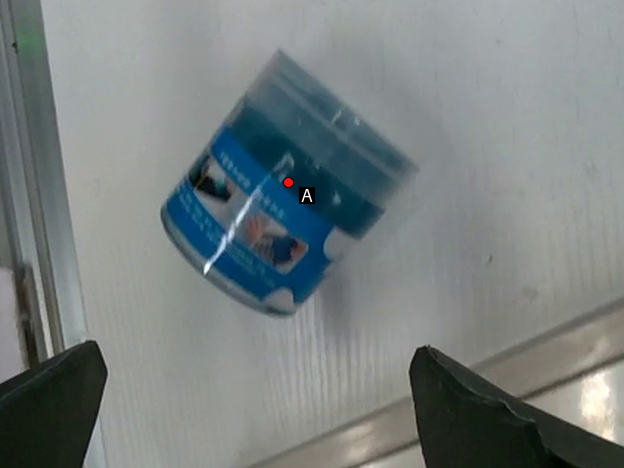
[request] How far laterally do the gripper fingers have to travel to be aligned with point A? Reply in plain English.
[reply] The left/right gap between the gripper fingers and point A measures 8 millimetres right.
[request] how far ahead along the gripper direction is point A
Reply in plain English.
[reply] Projected onto the approach axis, the distance from the fingertips to point A comes to 56 millimetres.
